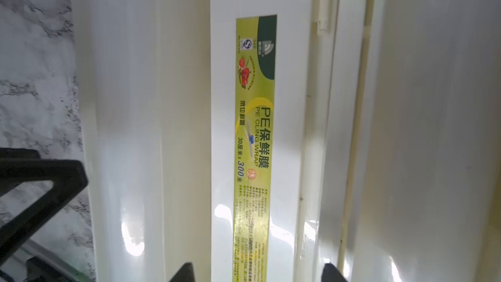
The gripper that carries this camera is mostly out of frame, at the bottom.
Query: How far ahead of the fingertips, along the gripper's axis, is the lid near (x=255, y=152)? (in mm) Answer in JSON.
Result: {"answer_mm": 52}
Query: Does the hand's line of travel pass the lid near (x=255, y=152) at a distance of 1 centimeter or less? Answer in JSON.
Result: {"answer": false}
